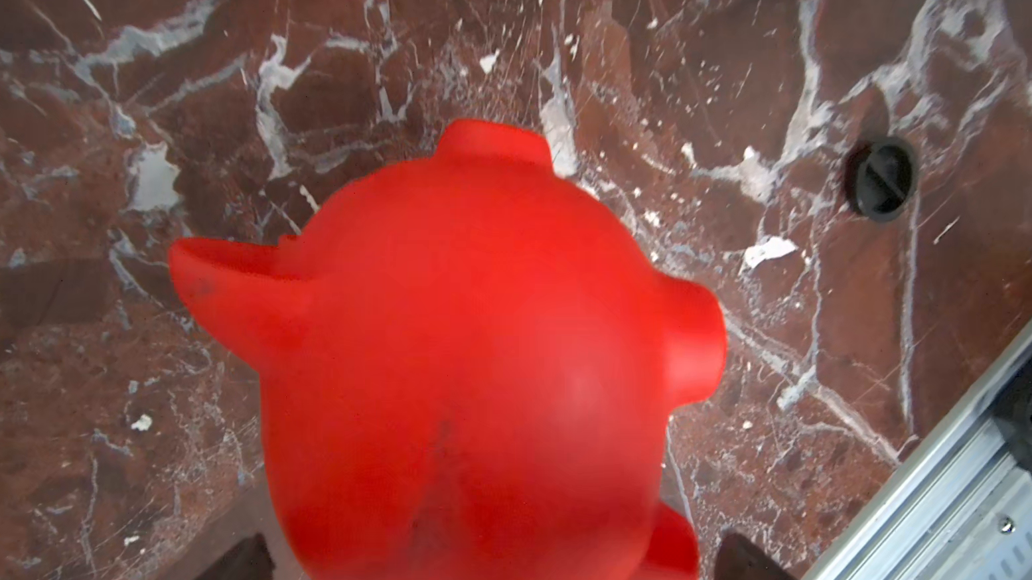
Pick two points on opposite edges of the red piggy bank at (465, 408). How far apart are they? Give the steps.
True span ~ 10.2 cm
Opposite edges: (270, 492), (716, 301)
Span in the image = sqrt((716 - 270)**2 + (492 - 301)**2) = 485 px
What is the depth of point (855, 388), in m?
0.228
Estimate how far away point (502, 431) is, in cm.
7.8
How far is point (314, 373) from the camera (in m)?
0.083
